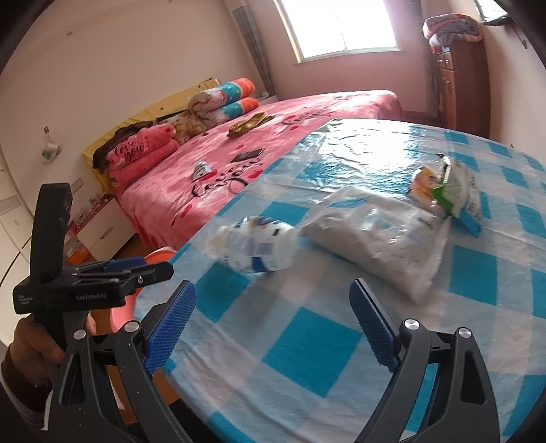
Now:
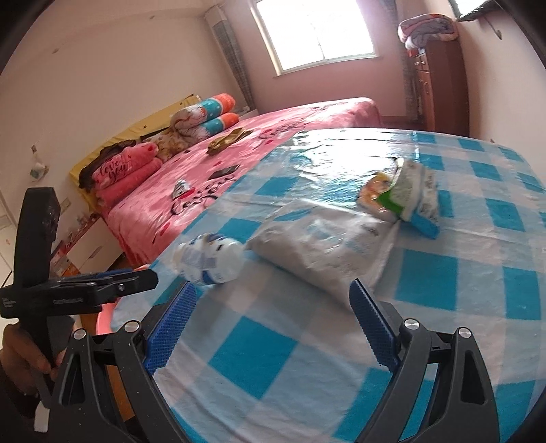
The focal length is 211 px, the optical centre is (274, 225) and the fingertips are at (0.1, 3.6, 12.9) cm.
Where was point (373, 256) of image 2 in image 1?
[429, 249]
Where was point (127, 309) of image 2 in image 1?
[153, 297]
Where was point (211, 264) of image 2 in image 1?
[266, 250]
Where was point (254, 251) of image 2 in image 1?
[309, 238]
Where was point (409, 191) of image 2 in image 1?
[459, 190]
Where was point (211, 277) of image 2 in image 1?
[264, 265]
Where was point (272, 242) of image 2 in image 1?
[332, 229]
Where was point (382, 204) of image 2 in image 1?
[435, 199]
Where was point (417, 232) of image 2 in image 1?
[464, 229]
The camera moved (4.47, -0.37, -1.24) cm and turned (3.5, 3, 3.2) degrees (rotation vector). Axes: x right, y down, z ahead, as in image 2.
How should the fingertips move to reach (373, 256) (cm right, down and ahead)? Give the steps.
In image 1: (429, 249)
Lens distortion: too large to triangulate
Depth by eye ≈ 16.2 cm
Right of the camera ≈ 8.3 cm
Down from the camera ≈ 2.5 cm
Offset = (right, down, depth) − fingertips = (8.3, 2.5, 16.2) − (0.1, 3.6, 12.9) = (8.2, -1.1, 3.3) cm
Between the fingers? no
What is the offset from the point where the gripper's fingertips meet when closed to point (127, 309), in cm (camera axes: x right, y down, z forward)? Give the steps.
In image 1: (153, 297)
Lens distortion: too large to triangulate
Depth by eye ≈ 21.2 cm
Right of the camera ≈ -19.4 cm
Down from the camera ≈ 11.1 cm
Offset = (right, down, depth) − fingertips = (-19.4, 11.1, 21.2) − (0.1, 3.6, 12.9) = (-19.5, 7.5, 8.3) cm
Between the fingers? no
